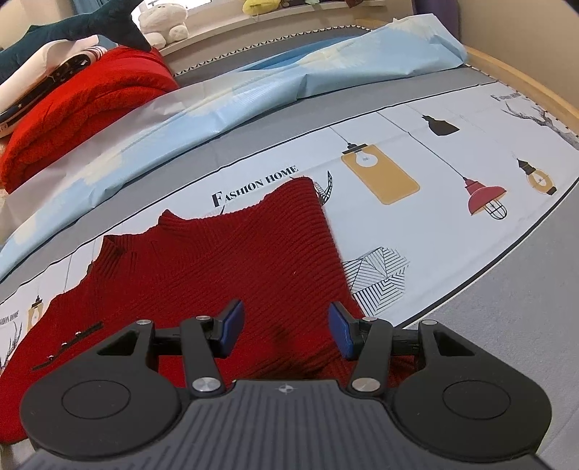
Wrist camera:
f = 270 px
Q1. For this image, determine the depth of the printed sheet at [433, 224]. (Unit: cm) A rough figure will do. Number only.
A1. 27

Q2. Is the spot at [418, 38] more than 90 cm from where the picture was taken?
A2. No

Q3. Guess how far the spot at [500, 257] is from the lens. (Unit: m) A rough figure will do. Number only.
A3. 0.22

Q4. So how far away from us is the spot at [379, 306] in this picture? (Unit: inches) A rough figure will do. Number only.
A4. 9

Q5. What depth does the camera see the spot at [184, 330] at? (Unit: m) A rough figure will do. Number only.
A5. 0.09

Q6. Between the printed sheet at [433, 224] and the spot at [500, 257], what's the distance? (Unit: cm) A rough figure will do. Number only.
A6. 9

